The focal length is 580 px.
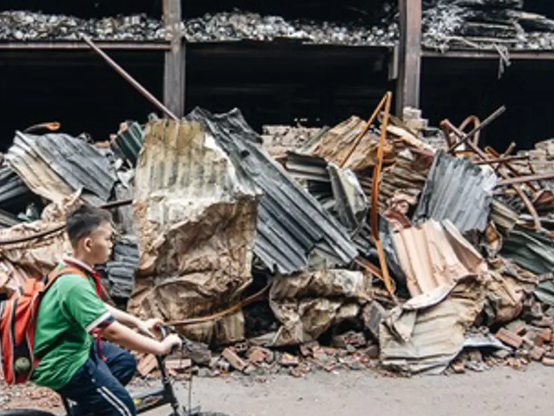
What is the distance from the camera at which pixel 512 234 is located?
6.91 m

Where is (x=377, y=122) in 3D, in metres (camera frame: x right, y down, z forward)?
(1.31, -1.16, 8.53)

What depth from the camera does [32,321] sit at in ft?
7.83

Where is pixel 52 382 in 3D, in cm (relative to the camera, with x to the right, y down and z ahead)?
(-97, 76, 238)

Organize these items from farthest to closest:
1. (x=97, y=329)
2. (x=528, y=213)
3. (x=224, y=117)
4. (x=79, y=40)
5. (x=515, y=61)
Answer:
(x=515, y=61) → (x=79, y=40) → (x=528, y=213) → (x=224, y=117) → (x=97, y=329)

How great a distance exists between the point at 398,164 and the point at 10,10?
837cm

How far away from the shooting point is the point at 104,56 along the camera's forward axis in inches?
256

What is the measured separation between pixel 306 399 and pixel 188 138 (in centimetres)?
233

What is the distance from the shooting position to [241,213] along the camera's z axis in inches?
196

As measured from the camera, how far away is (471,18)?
10.9 meters

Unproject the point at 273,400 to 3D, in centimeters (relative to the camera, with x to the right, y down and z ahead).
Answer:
(-4, 148, 451)

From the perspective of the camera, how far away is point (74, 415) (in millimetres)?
2529

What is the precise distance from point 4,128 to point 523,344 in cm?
1174

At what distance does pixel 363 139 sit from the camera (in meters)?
6.90

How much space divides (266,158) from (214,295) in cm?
155

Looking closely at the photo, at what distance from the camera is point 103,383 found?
2446mm

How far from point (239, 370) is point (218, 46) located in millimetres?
6137

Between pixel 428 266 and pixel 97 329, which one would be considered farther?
pixel 428 266

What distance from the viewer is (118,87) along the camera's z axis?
11.9 m

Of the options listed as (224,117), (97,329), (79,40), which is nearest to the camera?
(97,329)

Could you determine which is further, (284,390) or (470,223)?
(470,223)

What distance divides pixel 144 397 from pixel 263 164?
344 cm

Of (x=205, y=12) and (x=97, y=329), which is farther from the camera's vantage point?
(x=205, y=12)
